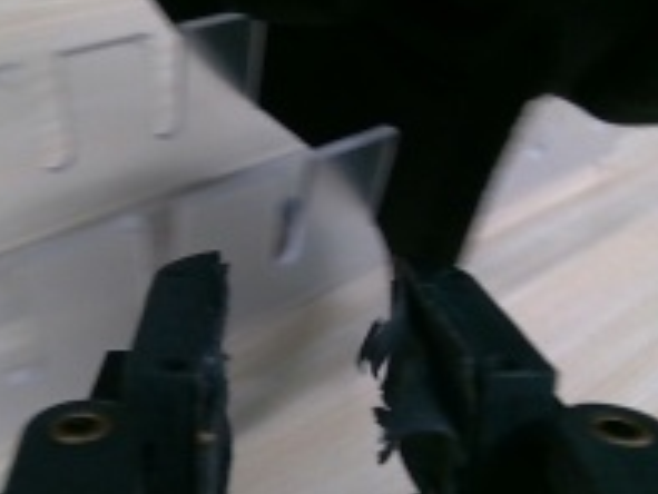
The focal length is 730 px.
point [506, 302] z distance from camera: 0.260 m
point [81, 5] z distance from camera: 0.336 m
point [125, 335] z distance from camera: 0.181 m
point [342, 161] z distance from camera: 0.189 m
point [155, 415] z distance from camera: 0.075 m
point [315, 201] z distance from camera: 0.194 m
